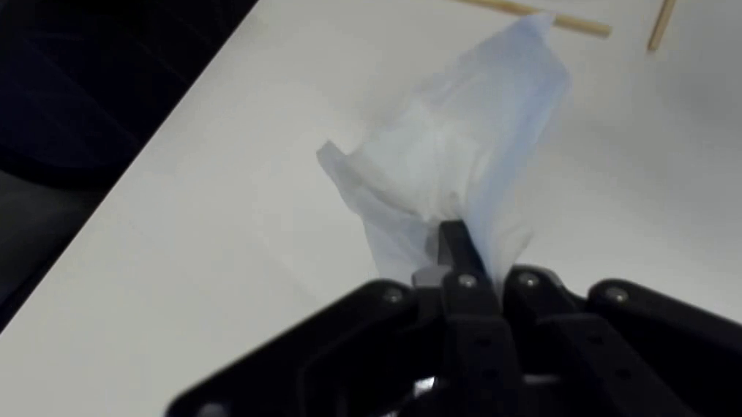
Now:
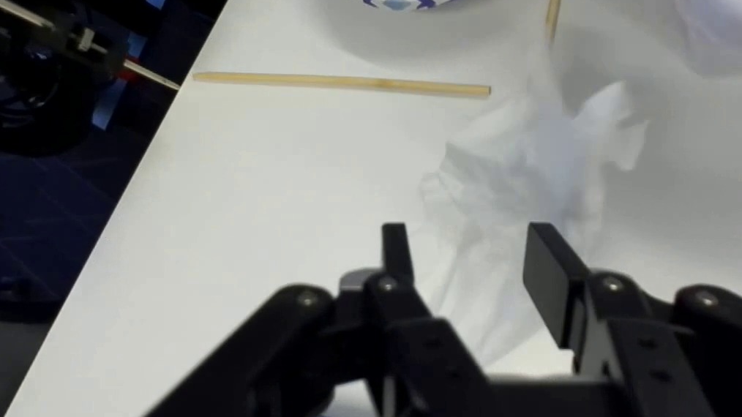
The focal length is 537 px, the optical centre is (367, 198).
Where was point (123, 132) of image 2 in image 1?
[93, 5]
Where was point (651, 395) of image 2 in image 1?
on the gripper
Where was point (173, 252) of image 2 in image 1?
[259, 133]
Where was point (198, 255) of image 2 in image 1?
[287, 139]
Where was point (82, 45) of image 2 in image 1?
out of view
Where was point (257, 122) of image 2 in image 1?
[366, 18]
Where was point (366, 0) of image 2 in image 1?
out of view
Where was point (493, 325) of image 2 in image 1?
[580, 240]
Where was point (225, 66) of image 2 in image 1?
out of view
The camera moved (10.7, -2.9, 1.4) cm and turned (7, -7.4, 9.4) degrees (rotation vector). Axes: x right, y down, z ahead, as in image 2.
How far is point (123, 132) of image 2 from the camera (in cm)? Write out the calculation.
In image 1: (93, 5)
Lens distortion: small
With the camera's turn undone = (93, 5) rotated by (-7, 7.4, -9.4) degrees = (162, 122)
Shift in x = 162 - 123 = 39 px
Pixels from centre = 162 - 367 = -205 px
Depth = (focal length * move right - pixels from centre * move ahead) / shift = (537 * 10.7 - (-205) * 1.4) / 39 = (5745.9 - (-287)) / 39 = 6032.9 / 39 = 154.7 cm
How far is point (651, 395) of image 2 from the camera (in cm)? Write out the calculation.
In image 1: it moves with the camera, so can't triangulate
Estimated depth: about 8.1 cm
